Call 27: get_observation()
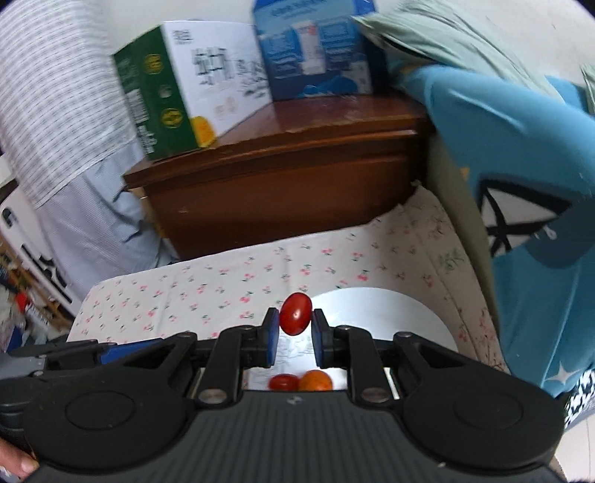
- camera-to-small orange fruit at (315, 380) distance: 225 mm
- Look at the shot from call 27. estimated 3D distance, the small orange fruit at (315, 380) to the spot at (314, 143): 273 mm
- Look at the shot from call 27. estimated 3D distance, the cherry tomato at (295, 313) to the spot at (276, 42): 570 mm
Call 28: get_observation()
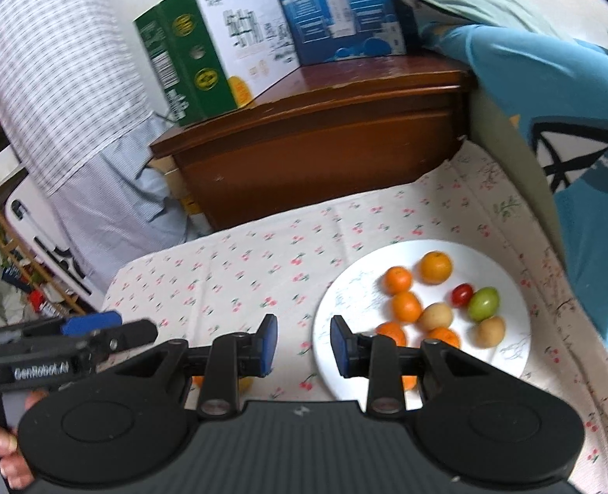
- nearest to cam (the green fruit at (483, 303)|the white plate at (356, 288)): The green fruit
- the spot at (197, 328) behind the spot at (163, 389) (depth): 267 mm
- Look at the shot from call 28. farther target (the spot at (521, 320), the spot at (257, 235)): The spot at (257, 235)
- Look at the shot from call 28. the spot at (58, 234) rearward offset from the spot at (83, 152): 154 mm
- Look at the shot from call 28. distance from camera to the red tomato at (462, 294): 240 mm
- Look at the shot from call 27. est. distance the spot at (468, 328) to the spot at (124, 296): 499 mm
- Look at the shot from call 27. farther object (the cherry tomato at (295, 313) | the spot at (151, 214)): The spot at (151, 214)
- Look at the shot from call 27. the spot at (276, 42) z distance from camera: 463 mm
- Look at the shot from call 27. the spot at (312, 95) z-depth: 513 mm
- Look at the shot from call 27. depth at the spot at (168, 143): 361 mm
